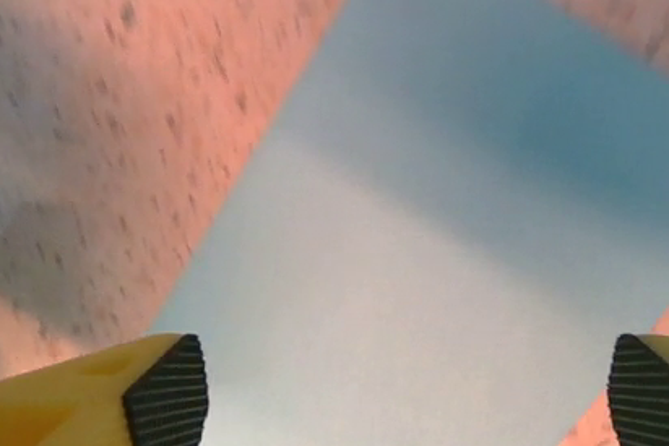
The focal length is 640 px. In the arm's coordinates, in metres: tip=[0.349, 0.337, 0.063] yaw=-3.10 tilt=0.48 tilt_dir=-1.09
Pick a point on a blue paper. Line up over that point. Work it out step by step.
Blue paper: pixel (481, 195)
Going straight down, the gripper lands at: (457, 276)
Gap right in the picture ≈ 0.005 m
Gap up in the picture ≈ 0.018 m
Picture right, in the arm's axes = (cos(yaw), sin(yaw)) = (cos(-3.10), sin(-3.10)) = (-0.999, -0.042)
Picture up, in the arm's axes = (-sin(yaw), cos(yaw)) = (0.042, -0.999)
Move = gap right × picture right + gap up × picture up = 0.005 × (-0.999, -0.042) + 0.018 × (0.042, -0.999) = (-0.004, -0.018) m
New position = tip + move = (0.349, 0.337) + (-0.004, -0.018) = (0.345, 0.319) m
Distance to move = √((-0.004)² + (-0.018)²) = 0.018 m
Already lined up (within 0.02 m)? 0.018 < 0.02, so yes
